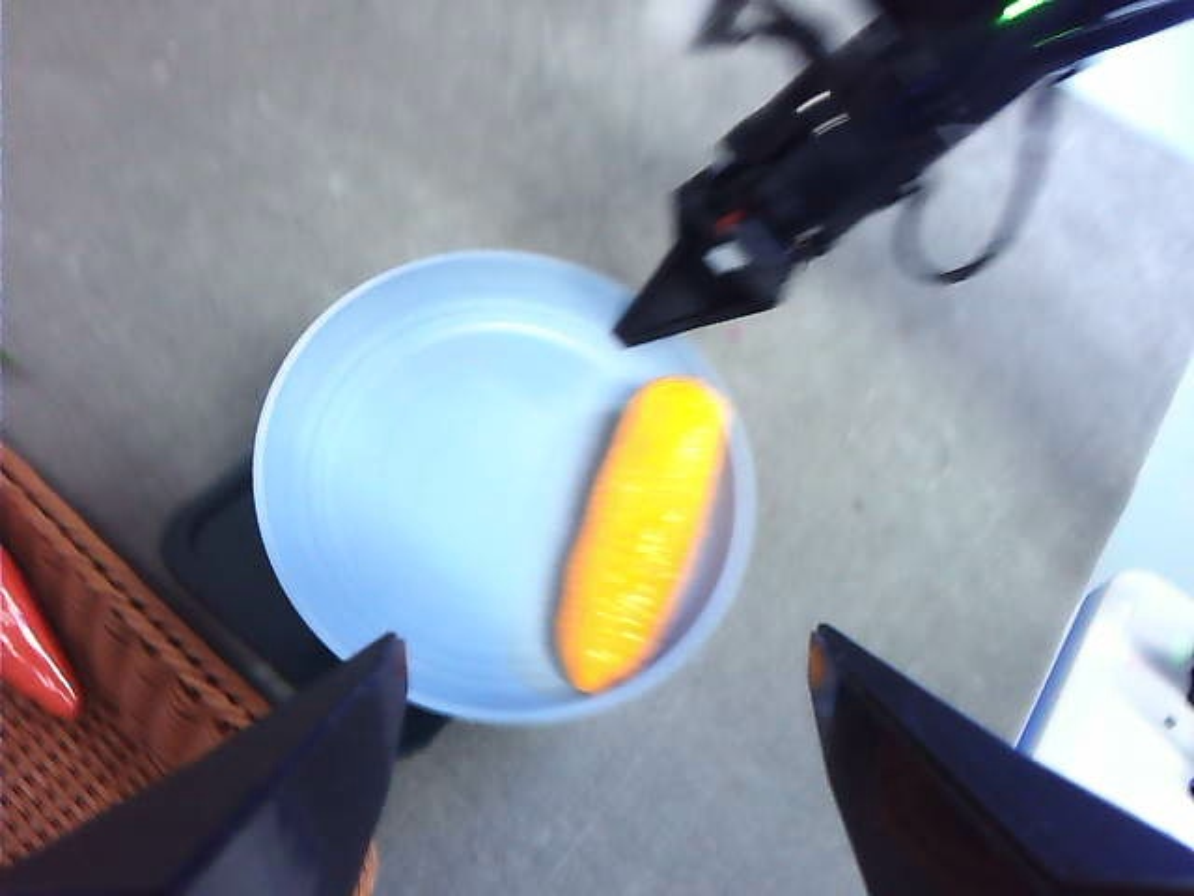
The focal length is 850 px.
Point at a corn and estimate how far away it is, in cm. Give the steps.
Pixel: (644, 531)
Opposite edges: (582, 516), (704, 559)
Size in the image = √((704 - 582)² + (559 - 516)²) = 129 px
Physical size ≈ 5.9 cm
Depth = focal length · physical size / size in the image = 850 · 5.9 / 129 = 38.9 cm
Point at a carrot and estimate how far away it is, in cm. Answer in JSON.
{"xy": [28, 637], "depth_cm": 34.4}
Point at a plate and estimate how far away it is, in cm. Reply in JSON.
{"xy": [430, 469], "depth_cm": 39.5}
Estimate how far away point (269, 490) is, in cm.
35.2
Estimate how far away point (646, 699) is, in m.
0.417
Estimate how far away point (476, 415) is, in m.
0.407
